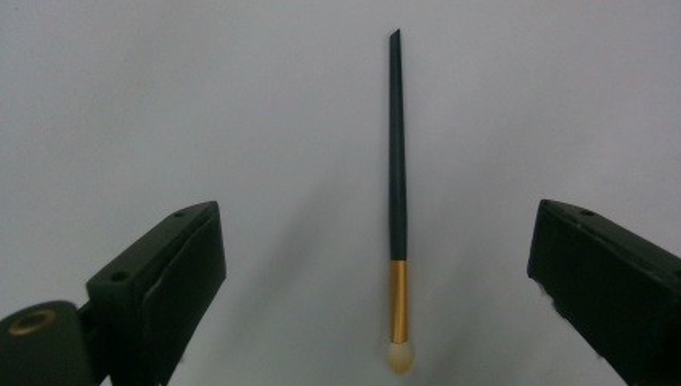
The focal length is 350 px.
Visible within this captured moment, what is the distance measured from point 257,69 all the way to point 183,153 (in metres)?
0.052

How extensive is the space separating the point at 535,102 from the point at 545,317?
3.98 inches

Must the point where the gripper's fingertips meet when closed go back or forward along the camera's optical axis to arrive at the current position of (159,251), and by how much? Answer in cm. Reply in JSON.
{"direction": "back", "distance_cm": 4.6}

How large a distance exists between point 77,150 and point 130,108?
0.102 feet

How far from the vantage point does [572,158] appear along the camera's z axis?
0.164 m

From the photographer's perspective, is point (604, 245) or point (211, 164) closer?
point (604, 245)

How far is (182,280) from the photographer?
72 mm

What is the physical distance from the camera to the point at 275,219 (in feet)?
0.526

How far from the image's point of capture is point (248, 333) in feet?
0.514

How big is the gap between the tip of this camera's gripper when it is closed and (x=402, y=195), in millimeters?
51

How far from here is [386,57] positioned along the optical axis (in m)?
0.166

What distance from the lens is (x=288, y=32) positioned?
0.166m

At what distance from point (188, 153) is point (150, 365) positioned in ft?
0.385

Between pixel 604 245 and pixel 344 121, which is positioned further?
pixel 344 121

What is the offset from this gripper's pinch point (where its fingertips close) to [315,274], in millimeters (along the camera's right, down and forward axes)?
(-22, 30, 47)

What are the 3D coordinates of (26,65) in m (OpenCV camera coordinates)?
(-0.148, -0.060, 0.163)

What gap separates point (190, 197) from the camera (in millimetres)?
161

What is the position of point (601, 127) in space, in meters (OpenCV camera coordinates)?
(0.126, -0.031, 0.165)

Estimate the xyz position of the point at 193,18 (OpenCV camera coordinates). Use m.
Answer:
(-0.070, -0.084, 0.166)

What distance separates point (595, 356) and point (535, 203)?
7.4 cm

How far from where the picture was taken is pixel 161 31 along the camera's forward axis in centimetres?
16.5

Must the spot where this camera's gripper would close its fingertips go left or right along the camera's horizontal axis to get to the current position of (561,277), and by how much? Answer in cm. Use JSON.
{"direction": "right", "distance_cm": 4.3}

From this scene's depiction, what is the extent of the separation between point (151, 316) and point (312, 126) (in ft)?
0.384

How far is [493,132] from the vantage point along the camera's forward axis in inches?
6.48
